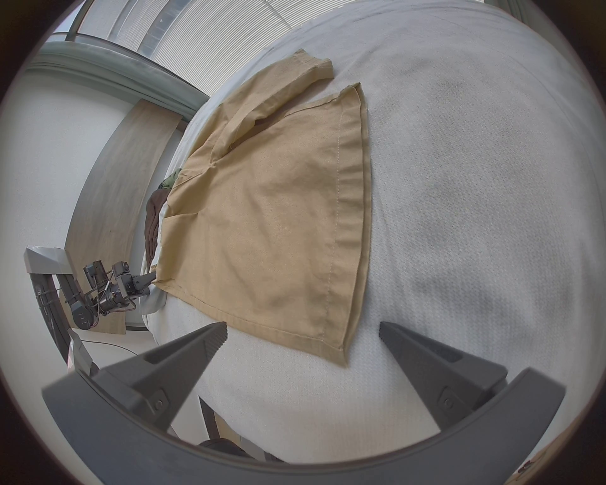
[request] Which of point column 326, row 249 and point column 276, row 209 is at the front, depth-wise?
[reply] Point column 326, row 249 is closer.
[request] What depth would a depth sensor at the camera report for point column 312, row 157?
[reply] Somewhere near 146 millimetres.
[request] Find out if point column 383, row 327 is farther than 200 millimetres from the camera
Return a boolean.
[reply] false
[request] how far apart point column 276, row 209 and point column 383, row 327
[reply] The distance is about 134 millimetres.
[request] What distance separates point column 415, row 214 from the camera?
[reply] Roughly 87 millimetres from the viewpoint.
